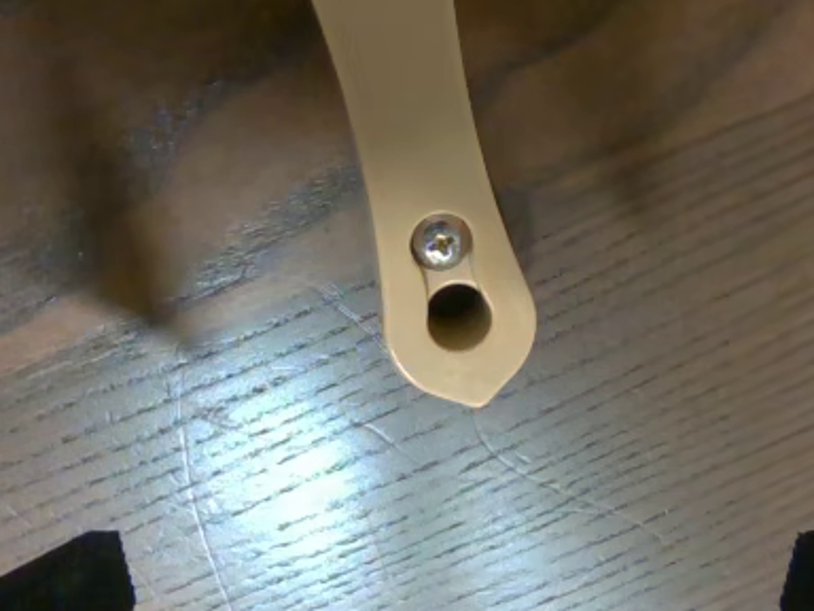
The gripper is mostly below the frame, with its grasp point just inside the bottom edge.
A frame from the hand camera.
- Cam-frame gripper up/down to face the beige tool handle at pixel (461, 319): Up
